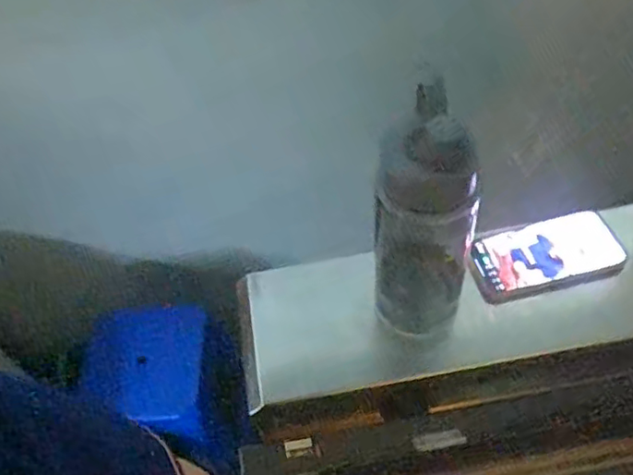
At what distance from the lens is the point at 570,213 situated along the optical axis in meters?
0.716

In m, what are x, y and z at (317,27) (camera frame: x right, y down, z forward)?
(0.001, -0.110, 0.316)

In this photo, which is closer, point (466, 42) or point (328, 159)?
point (466, 42)

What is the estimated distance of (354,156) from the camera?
52.4cm

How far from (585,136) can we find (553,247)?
0.132 metres

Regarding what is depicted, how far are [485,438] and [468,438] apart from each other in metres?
0.018

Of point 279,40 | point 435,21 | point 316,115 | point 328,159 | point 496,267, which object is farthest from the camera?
point 496,267

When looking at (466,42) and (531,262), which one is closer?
(466,42)

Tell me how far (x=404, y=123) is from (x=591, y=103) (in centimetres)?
22.5

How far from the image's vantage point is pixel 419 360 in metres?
0.695

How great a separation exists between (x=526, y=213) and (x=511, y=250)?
49 mm

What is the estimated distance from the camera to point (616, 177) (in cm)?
68.9

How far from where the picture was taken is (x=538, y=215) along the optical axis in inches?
27.83

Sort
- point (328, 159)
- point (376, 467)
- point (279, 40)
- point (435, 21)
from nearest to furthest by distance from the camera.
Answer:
point (279, 40) → point (435, 21) → point (328, 159) → point (376, 467)

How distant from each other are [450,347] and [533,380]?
10.0cm

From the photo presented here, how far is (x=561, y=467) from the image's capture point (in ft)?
1.969

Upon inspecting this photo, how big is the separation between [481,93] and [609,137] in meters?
0.211

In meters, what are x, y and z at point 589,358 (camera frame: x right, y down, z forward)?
(0.283, 0.125, 0.628)

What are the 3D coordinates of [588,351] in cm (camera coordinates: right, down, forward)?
(28.2, 11.8, 62.6)

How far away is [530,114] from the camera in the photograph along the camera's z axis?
58.3 centimetres

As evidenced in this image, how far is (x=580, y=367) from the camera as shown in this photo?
62.6 cm

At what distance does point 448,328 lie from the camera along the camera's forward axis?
0.663 meters

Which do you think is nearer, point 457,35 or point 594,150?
point 457,35
